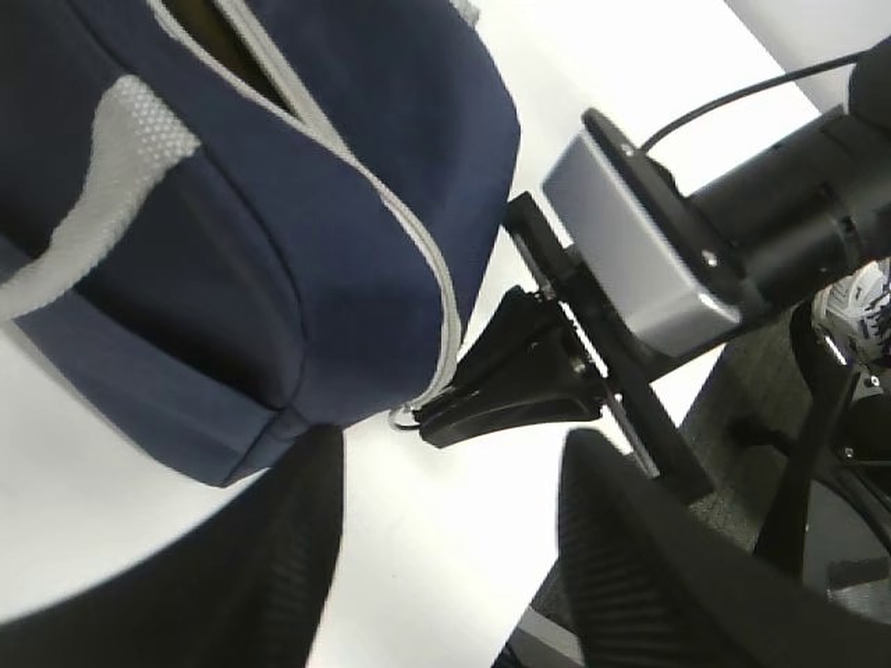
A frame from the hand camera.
Measured along the approach axis, the fingertips are short of the bag at [248, 221] by 2 inches.
The bag at [248, 221] is positioned to the gripper's left.
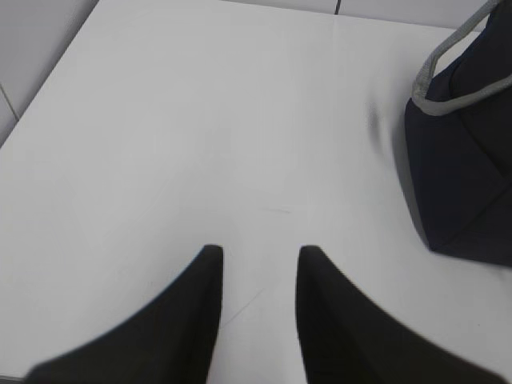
Measured along the approach axis, the fingertips are short of the bag at [458, 111] by 11 inches.
The bag at [458, 111] is positioned to the gripper's right.
